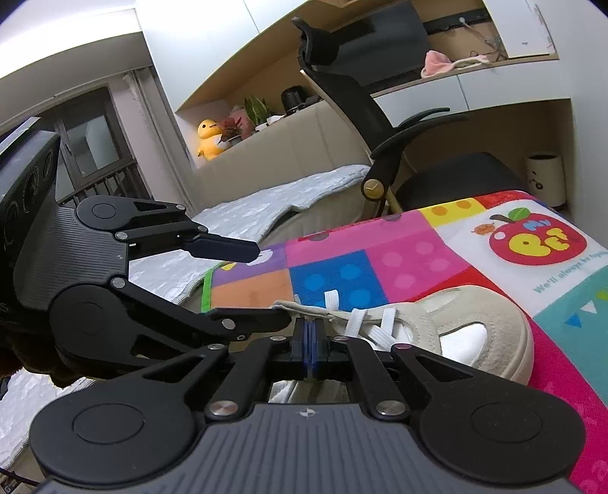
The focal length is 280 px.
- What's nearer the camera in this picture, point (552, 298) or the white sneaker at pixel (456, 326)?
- The white sneaker at pixel (456, 326)
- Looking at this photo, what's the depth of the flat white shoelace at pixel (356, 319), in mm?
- 155 mm
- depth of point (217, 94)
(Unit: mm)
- 1901 mm
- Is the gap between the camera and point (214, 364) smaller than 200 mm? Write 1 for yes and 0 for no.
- 1
